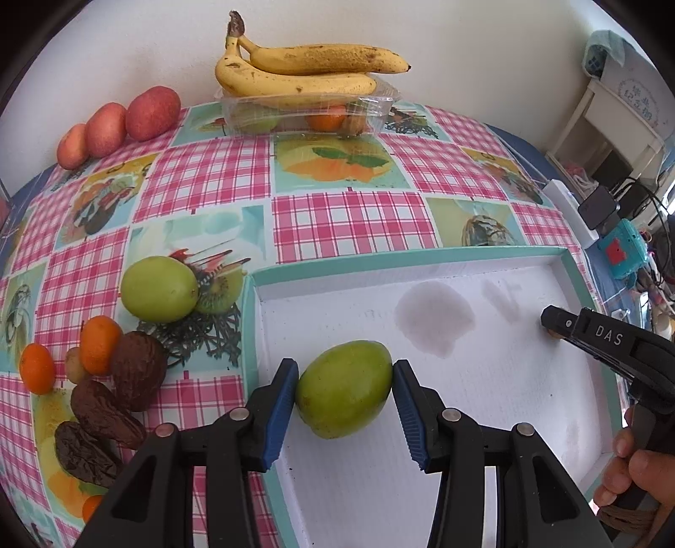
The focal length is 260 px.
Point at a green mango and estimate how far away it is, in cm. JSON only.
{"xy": [344, 388], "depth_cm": 9.8}
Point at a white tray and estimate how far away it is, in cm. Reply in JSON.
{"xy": [506, 421], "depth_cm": 13.4}
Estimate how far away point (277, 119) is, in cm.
20.2
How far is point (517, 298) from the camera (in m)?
0.180
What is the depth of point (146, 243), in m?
0.151
